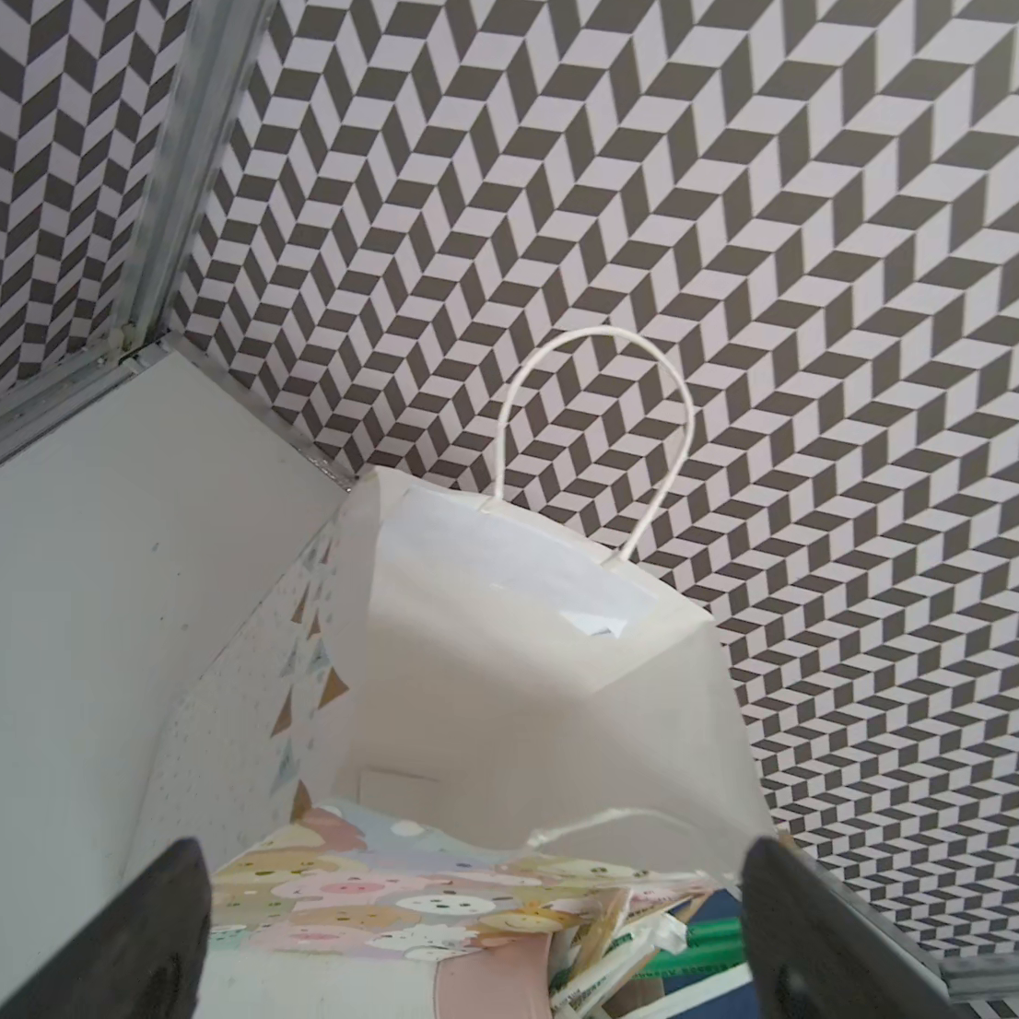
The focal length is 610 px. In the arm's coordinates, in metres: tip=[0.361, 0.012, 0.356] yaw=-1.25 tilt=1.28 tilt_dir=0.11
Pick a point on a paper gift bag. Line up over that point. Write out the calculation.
Paper gift bag: pixel (516, 661)
Spot straight below the gripper: below the image
Error right in the image ≈ 0.161 m
Error up in the image ≈ 0.157 m
Image right, in the arm's axes = (cos(yaw), sin(yaw)) = (cos(-1.25), sin(-1.25)) = (0.315, -0.949)
Image up, in the arm's axes = (-sin(yaw), cos(yaw)) = (0.949, 0.315)
Move = error right · image right + error up · image up = 0.161 · (0.315, -0.949) + 0.157 · (0.949, 0.315) = (0.200, -0.103) m
Goal = tip + move = (0.361, 0.012) + (0.200, -0.103) = (0.561, -0.091) m
Distance to move = √(0.200² + (-0.103)²) = 0.225 m
Lined up to begin with (within 0.02 m)? 0.225 ≥ 0.02, so no
